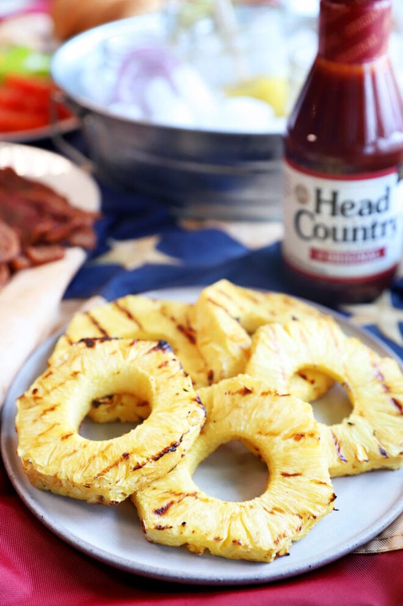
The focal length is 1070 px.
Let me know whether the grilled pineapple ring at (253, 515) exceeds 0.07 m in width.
yes
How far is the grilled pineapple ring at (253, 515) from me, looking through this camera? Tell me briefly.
Somewhere near 0.452 m.
